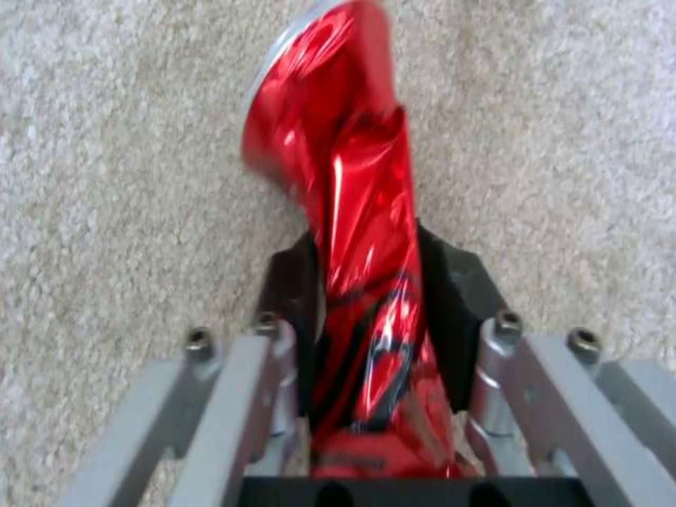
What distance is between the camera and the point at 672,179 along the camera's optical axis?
150mm

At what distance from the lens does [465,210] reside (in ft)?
0.48

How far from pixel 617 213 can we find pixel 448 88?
83 millimetres

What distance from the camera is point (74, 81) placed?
5.59 inches

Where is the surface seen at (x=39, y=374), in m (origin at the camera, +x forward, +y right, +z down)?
(0.126, -0.110, 0.034)

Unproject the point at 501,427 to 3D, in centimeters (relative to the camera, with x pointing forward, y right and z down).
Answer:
(8.3, 4.0, 3.2)

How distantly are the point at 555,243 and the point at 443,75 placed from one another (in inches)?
2.88

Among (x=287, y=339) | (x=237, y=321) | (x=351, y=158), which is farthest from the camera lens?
(x=237, y=321)

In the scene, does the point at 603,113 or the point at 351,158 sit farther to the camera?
the point at 603,113

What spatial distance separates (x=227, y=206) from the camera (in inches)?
5.38

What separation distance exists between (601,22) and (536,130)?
5.3cm

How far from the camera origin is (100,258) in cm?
13.2

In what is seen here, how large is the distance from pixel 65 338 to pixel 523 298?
18.0 cm

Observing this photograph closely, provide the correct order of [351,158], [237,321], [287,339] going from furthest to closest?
[237,321], [351,158], [287,339]

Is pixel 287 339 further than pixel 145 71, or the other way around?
pixel 145 71

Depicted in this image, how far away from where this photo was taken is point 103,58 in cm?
14.4

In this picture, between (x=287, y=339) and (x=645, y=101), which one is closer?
(x=287, y=339)

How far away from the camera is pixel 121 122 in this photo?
0.460 feet

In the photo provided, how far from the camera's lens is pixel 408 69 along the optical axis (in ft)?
0.51

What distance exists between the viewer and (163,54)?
0.14 m

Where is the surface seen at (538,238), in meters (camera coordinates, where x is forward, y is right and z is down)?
(0.146, 0.085, -0.004)

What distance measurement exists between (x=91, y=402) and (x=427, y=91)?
164mm

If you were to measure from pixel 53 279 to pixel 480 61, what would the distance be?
0.19 meters
